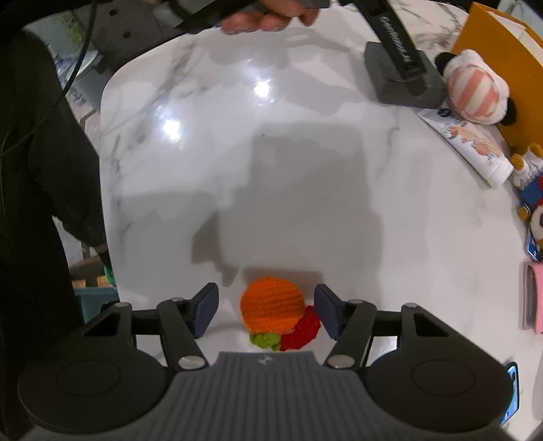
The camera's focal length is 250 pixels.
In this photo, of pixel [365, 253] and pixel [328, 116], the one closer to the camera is pixel [365, 253].
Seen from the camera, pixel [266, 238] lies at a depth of 18.9 centimeters.
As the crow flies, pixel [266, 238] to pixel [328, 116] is 12.5 centimeters.
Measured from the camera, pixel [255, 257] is 18.6 centimeters away.
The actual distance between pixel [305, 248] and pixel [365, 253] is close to 4.5 centimeters.
